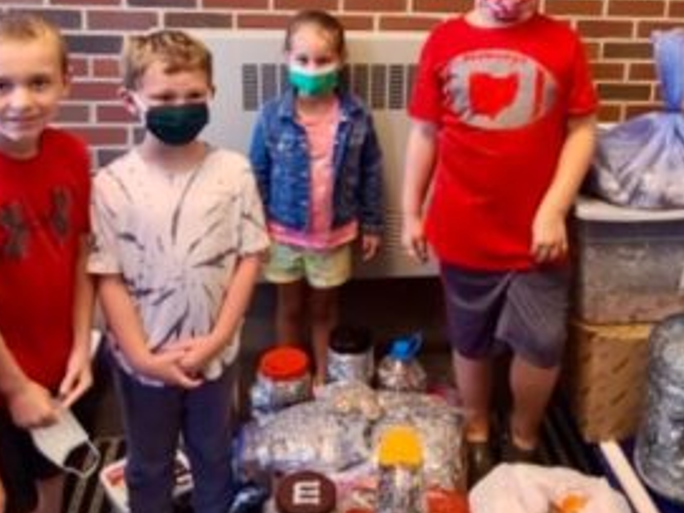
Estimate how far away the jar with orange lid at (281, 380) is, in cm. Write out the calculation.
Endpoints: (278, 345), (278, 410)
Physical span ~ 16.2 cm
Span in the image = 410 - 345 = 65 px
Focal length ~ 840 px
Depth = focal length * physical span / span in the image = 840 * 16.2 / 65 = 209.4 cm
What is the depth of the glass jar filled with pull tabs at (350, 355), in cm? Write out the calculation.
Endpoints: (350, 325), (349, 383)
Physical span ~ 15.7 cm
Span in the image = sqrt((350 - 349)**2 + (383 - 325)**2) = 58 px
Depth = focal length * physical span / span in the image = 840 * 15.7 / 58 = 227.4 cm
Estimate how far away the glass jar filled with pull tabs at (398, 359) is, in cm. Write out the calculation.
Endpoints: (401, 336), (401, 391)
Physical span ~ 15.1 cm
Span in the image = 391 - 336 = 55 px
Depth = focal length * physical span / span in the image = 840 * 15.1 / 55 = 230.6 cm
